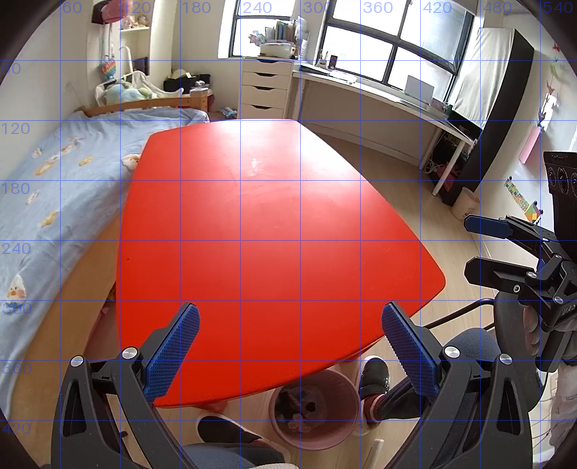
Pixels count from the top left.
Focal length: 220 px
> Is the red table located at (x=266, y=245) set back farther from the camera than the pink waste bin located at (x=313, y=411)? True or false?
False
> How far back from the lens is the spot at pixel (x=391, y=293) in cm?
30.1cm
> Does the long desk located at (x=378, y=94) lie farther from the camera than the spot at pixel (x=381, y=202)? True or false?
True
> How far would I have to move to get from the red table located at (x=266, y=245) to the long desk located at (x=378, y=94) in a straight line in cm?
142.2cm
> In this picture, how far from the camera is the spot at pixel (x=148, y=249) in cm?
28.3cm
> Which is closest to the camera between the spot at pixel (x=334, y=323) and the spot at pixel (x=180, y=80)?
The spot at pixel (x=334, y=323)
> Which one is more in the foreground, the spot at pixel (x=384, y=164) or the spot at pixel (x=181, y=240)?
The spot at pixel (x=181, y=240)
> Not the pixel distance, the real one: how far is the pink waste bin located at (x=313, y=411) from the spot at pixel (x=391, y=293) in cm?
48.6cm
